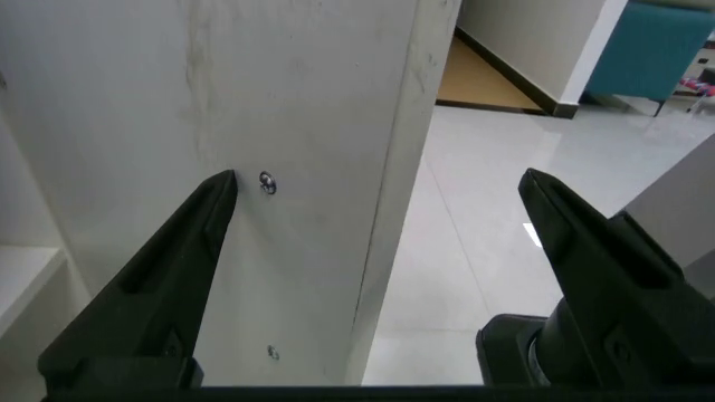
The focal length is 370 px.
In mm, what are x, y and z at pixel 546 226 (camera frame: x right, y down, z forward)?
(59, 6, 112)

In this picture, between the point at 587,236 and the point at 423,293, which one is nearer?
the point at 587,236

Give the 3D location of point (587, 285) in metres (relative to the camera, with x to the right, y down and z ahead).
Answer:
(0.059, 0.020, 0.092)

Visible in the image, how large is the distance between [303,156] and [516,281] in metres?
1.03

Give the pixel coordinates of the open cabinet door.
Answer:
(291, 134)

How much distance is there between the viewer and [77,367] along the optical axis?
0.214 ft

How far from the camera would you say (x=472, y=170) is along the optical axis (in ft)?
4.72

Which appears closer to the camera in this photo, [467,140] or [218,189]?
[218,189]

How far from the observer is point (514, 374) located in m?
0.30

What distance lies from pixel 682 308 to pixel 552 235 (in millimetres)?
37

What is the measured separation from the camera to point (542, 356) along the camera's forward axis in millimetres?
288

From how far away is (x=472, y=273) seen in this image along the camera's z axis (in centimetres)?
99.7

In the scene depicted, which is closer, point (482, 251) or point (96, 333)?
point (96, 333)

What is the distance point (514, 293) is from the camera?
96.9 cm

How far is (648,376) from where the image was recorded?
0.07 meters

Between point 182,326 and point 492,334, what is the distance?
0.32 meters

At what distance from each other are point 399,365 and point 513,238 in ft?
2.05

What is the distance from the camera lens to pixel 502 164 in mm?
1520
